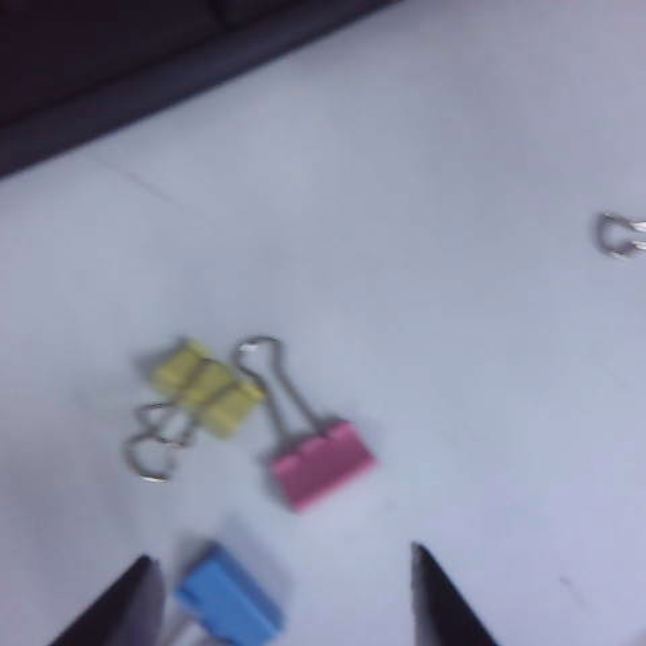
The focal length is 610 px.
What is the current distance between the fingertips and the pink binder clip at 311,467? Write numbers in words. Three inches
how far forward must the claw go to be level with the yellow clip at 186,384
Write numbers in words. Three inches
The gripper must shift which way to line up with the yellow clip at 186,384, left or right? Left
